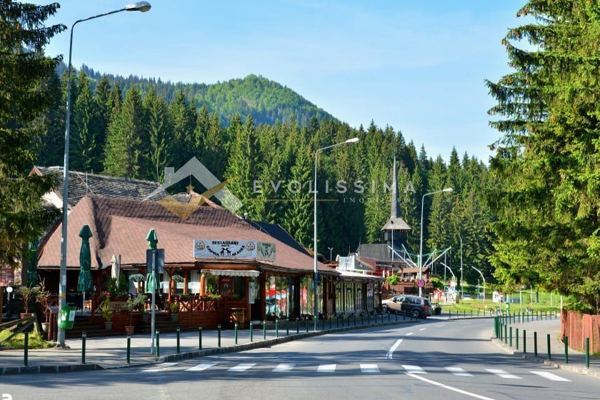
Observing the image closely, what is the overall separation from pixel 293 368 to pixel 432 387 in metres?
5.25

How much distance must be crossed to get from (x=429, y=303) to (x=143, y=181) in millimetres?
25857

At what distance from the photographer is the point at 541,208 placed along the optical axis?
939 inches

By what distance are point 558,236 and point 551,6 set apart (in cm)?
793

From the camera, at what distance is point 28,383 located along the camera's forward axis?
15.5m

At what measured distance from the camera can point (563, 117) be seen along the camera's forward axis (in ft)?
80.7

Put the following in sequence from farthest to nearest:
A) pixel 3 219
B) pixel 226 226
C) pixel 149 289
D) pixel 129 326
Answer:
1. pixel 226 226
2. pixel 129 326
3. pixel 149 289
4. pixel 3 219

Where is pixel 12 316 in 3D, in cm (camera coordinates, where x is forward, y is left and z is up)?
(3435, 1277, -516)

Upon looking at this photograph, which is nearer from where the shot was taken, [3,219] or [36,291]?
[3,219]

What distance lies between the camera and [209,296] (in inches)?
1515

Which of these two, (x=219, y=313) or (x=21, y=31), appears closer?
(x=21, y=31)

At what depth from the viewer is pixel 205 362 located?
21.8 metres

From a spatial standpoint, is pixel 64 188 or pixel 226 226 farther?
pixel 226 226

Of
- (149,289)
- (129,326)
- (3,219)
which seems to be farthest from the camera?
(129,326)

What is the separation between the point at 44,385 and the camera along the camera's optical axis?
15.2 meters

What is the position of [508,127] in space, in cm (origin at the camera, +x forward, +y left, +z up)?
(2833, -755, 262)

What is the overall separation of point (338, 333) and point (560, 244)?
17219 millimetres

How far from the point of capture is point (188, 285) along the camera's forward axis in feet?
136

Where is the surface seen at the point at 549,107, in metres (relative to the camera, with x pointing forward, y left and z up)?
(25.58, -8.14, 3.02)

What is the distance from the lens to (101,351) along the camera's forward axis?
78.3ft

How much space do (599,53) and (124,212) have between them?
33.6 meters

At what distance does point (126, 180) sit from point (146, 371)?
1742 inches

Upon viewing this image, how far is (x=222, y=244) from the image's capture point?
3901cm
